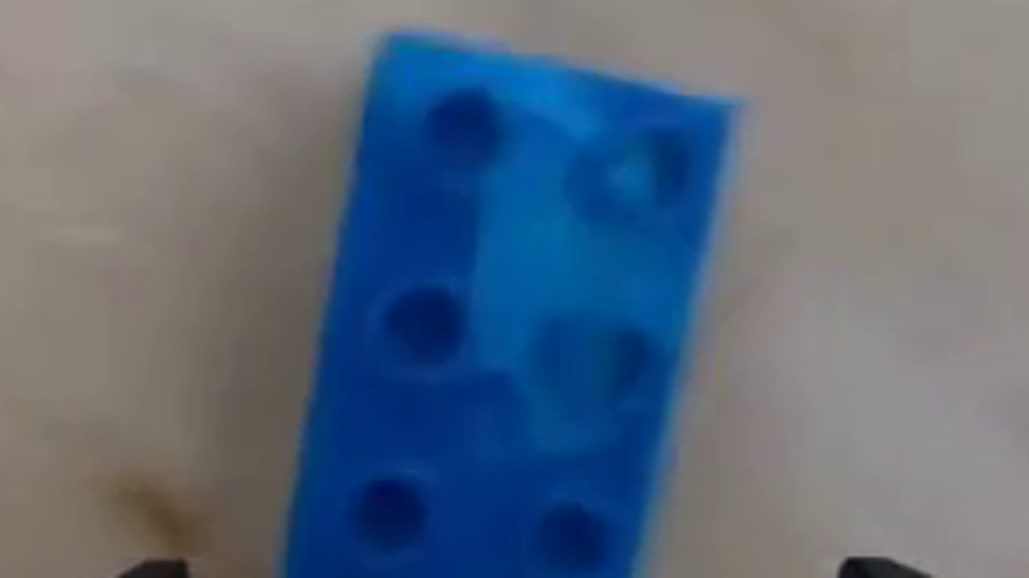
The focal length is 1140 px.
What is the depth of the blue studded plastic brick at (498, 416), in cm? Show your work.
Real span ≈ 3.2 cm
Edge pixels: (316, 382), (660, 447)
Apparent span = sqrt((660 - 316)^2 + (447 - 382)^2) = 350 px
Depth = focal length * real span / apparent span = 1140 * 3.2 / 350 = 10.4 cm
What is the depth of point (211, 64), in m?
0.12
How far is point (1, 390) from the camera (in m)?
0.12
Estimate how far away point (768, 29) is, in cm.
12.0
